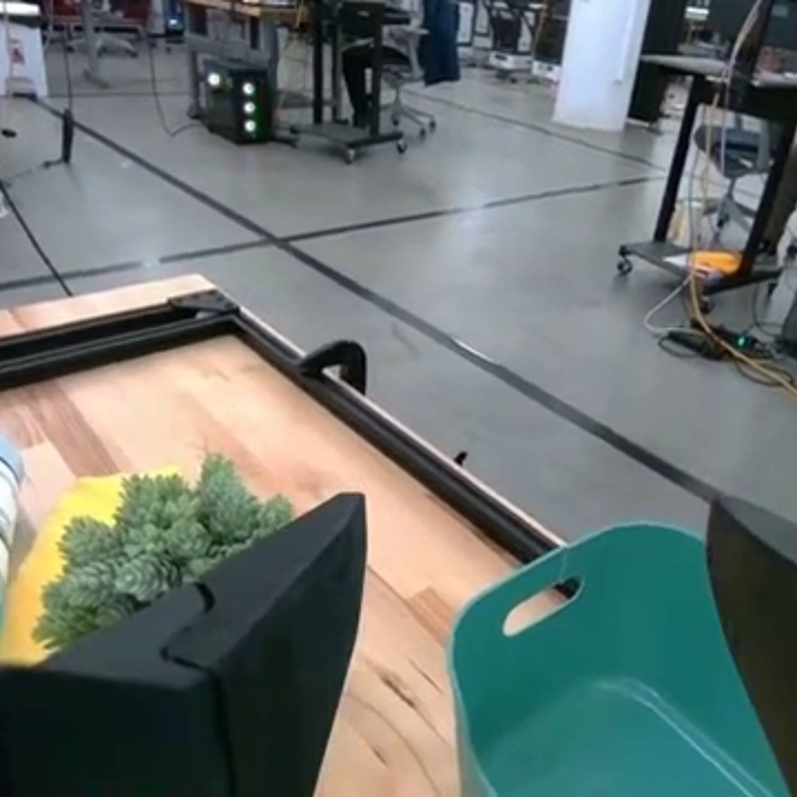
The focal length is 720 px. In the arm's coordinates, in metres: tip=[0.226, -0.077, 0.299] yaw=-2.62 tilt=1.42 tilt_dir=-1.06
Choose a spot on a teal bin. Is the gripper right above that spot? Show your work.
Teal bin: at (607, 711)
Where the gripper would land: below the picture
Gap right in the picture ≈ 0.103 m
Gap up in the picture ≈ 0.212 m
Picture right, in the arm's axes = (cos(yaw), sin(yaw)) = (cos(-2.62), sin(-2.62)) = (-0.867, -0.498)
Picture up, in the arm's axes = (-sin(yaw), cos(yaw)) = (0.498, -0.867)
Move = gap right × picture right + gap up × picture up = 0.103 × (-0.867, -0.498) + 0.212 × (0.498, -0.867) = (0.016, -0.235) m
Goal = tip + move = (0.226, -0.077) + (0.016, -0.235) = (0.242, -0.312) m
Distance to move = √(0.016² + (-0.235)²) = 0.236 m
Lined up (within 0.02 m)? 0.236 ≥ 0.02, so no
